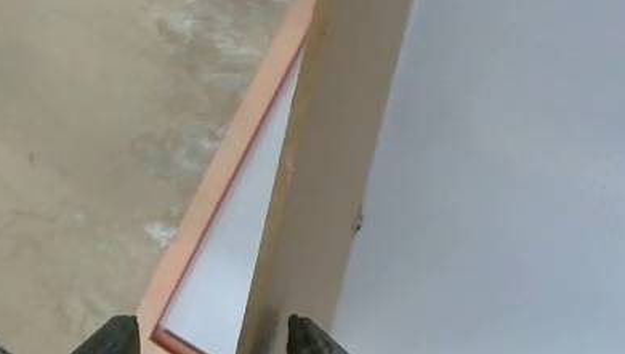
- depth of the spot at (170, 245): 453mm
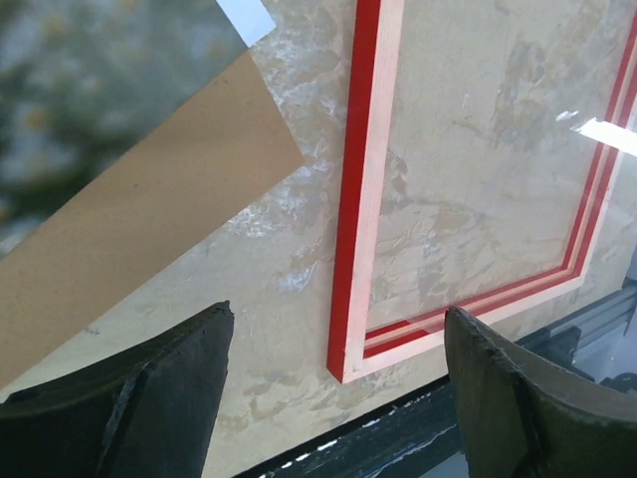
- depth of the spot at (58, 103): 170mm
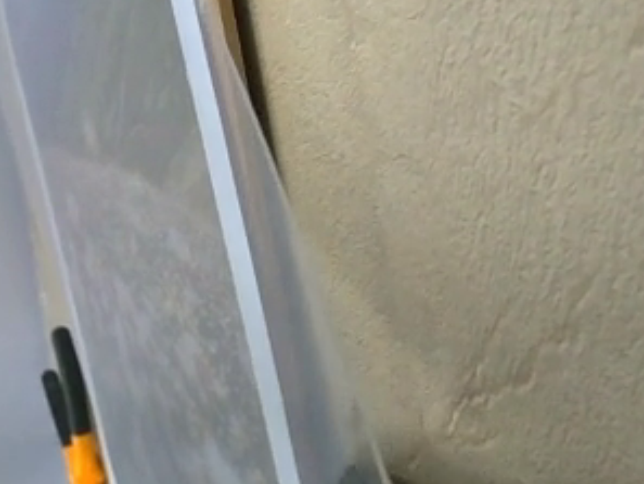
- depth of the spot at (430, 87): 115mm
